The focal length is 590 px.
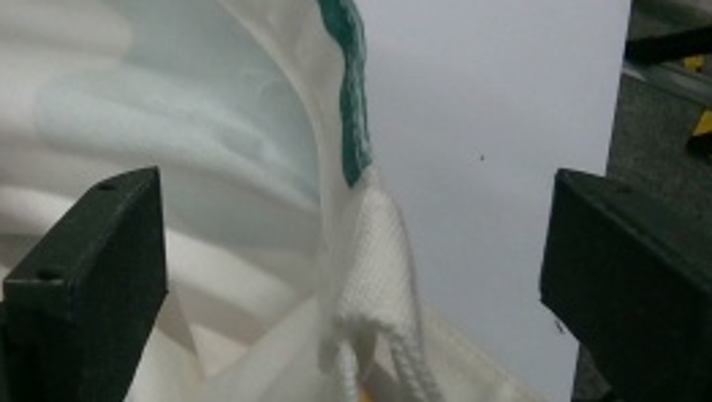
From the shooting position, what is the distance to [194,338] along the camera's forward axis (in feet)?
0.633

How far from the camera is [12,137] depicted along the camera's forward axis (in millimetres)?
188

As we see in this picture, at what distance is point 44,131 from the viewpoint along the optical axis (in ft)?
0.616

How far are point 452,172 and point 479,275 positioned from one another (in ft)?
0.154

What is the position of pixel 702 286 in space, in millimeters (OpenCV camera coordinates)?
(38, 9, 69)

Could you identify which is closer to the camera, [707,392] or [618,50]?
[707,392]

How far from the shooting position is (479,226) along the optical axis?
0.251 meters

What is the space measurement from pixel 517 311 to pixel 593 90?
0.129 metres

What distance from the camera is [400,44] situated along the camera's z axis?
0.956 ft

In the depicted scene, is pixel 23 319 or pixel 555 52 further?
pixel 555 52

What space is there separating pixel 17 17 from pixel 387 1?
7.11 inches

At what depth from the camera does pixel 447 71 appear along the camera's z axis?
28.8 cm

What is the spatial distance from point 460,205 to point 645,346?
17.6 cm

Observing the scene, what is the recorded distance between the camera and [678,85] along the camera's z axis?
120.6 cm

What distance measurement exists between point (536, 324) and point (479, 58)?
0.133 metres

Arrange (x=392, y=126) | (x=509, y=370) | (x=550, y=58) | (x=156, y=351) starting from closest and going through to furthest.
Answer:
(x=156, y=351)
(x=509, y=370)
(x=392, y=126)
(x=550, y=58)

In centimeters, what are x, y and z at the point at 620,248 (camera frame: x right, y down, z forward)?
(3.5, 0.6, 8.3)

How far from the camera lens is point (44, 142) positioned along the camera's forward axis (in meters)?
0.189

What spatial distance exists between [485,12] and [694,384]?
27.2 cm

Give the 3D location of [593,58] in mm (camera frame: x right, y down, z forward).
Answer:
(122, -74, 312)

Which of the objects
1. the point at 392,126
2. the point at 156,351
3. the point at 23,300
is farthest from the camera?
the point at 392,126

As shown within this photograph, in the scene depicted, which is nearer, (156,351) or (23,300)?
(23,300)

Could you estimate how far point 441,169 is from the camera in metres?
0.260
